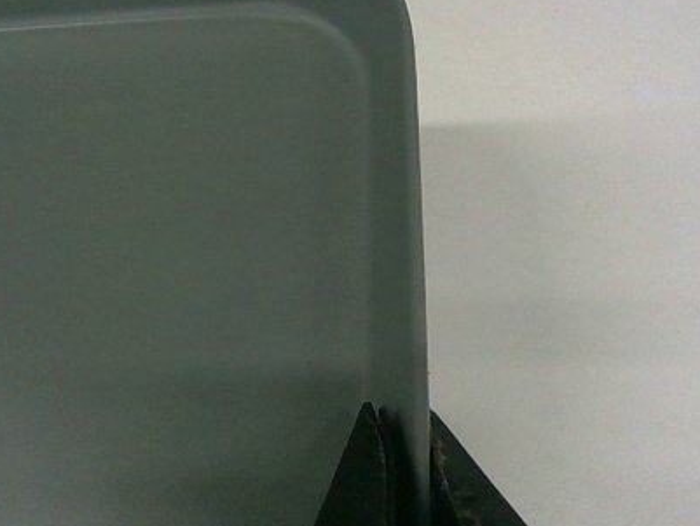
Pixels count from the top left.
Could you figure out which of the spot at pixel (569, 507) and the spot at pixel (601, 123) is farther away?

the spot at pixel (601, 123)

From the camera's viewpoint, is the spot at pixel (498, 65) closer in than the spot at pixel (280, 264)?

no

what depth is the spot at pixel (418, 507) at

8.5 cm

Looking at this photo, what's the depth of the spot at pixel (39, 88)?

14.0 cm

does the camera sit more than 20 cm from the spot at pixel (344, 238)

no

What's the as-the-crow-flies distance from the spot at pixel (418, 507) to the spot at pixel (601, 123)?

17.2 cm

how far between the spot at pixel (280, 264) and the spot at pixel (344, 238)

1.2 cm

